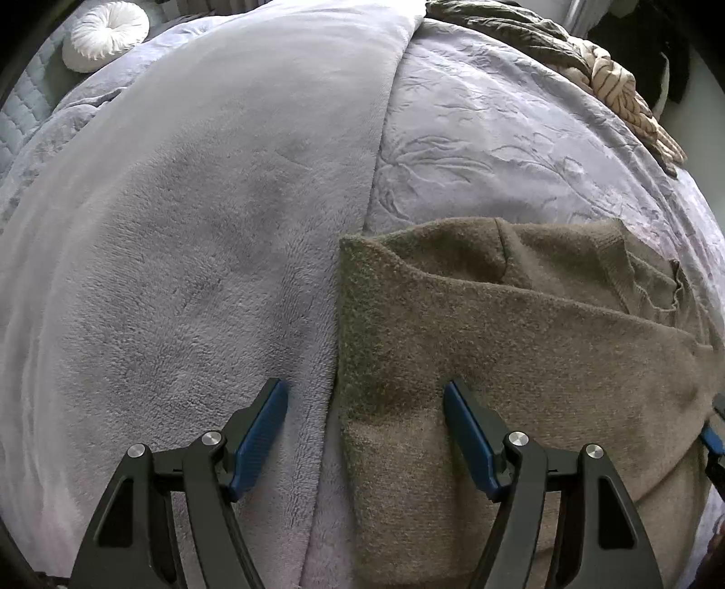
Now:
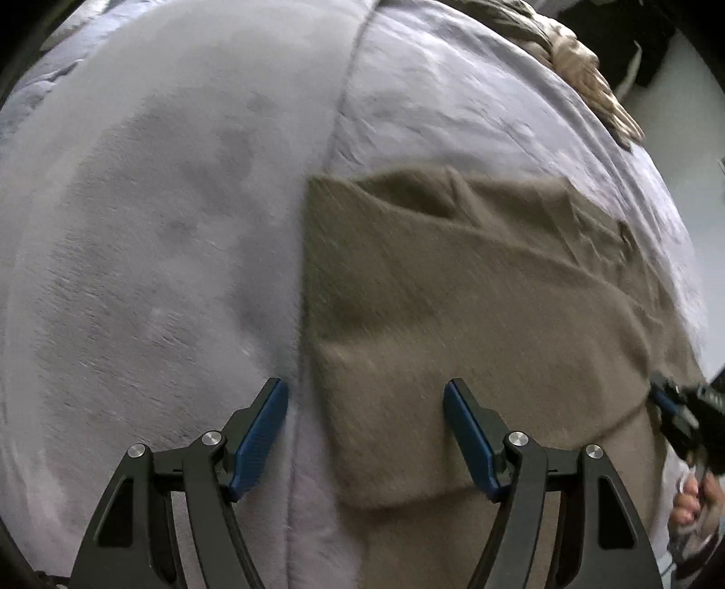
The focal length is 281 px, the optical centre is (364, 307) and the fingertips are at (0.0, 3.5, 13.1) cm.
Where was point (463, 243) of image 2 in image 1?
[505, 308]
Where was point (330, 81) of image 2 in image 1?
[368, 122]
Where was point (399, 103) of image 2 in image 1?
[443, 144]
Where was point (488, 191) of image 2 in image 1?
[539, 242]
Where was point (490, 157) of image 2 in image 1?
[542, 202]
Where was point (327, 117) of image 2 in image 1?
[366, 163]
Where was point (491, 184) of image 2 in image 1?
[543, 234]
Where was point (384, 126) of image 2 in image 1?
[428, 171]
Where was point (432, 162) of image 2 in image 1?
[481, 211]
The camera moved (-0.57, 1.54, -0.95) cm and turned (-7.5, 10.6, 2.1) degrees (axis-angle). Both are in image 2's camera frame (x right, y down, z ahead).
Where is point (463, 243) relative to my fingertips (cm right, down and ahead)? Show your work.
In image 1: (505, 308)
Lens distortion: too large to triangulate
Estimated depth ≈ 13.7 cm
Right of the camera ≈ 5.1 cm
Down from the camera ≈ -3.3 cm
Offset = (right, down, depth) − fingertips = (5.1, -3.3, 13.7) − (0.0, 3.5, 13.1) = (5.1, -6.8, 0.6) cm
Would closing now pinch that exact spot? no
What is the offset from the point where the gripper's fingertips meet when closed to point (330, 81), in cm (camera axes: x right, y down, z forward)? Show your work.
In image 1: (368, 122)
Lens distortion: too large to triangulate
Estimated depth ≈ 14.6 cm
Right of the camera ≈ -2.4 cm
Down from the camera ≈ -15.7 cm
Offset = (right, down, depth) − fingertips = (-2.4, -15.7, 14.6) − (0.0, 3.5, 13.1) = (-2.4, -19.2, 1.5) cm
Would closing now pinch that exact spot? no
